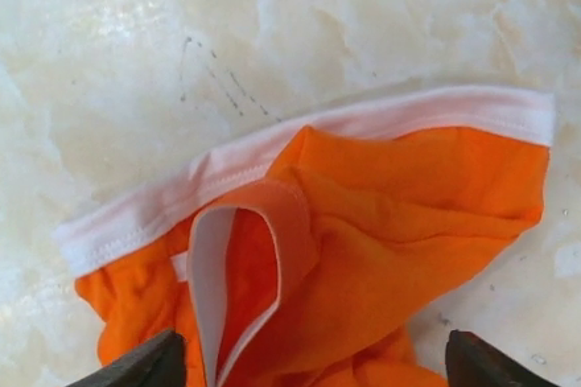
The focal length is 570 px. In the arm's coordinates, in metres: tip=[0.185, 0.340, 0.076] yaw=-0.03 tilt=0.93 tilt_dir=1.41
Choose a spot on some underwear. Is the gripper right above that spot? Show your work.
Underwear: at (336, 218)
Spot straight below the gripper: (305, 333)
Gap right in the image ≈ 0.009 m
Gap up in the image ≈ 0.034 m
Image right, in the arm's axes = (cos(yaw), sin(yaw)) = (cos(-0.03), sin(-0.03)) = (1.000, -0.030)
Image up, in the arm's axes = (-sin(yaw), cos(yaw)) = (0.030, 1.000)
Move = gap right × image right + gap up × image up = 0.009 × (1.000, -0.030) + 0.034 × (0.030, 1.000) = (0.010, 0.034) m
Target = tip + move = (0.185, 0.340) + (0.010, 0.034) = (0.195, 0.374) m
Distance to move = √(0.010² + 0.034²) = 0.035 m
Lined up (within 0.02 m)? 0.035 ≥ 0.02, so no
